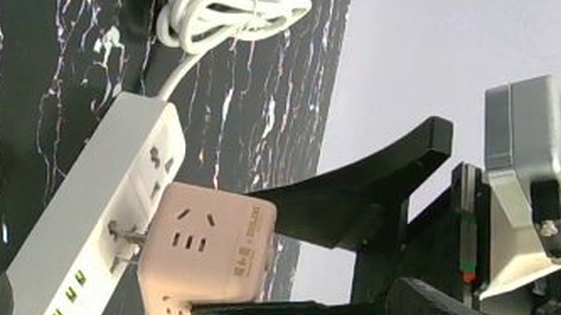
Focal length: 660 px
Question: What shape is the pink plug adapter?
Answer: It is roughly a cube with rounded corners.

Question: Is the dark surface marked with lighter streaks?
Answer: Yes, it is.

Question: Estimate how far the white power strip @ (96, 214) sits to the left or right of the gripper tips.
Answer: Left: 5.3 centimeters

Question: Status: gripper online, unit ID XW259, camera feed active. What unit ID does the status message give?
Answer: The unit ID given is XW259.

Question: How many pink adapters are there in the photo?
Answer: There is one pink adapter.

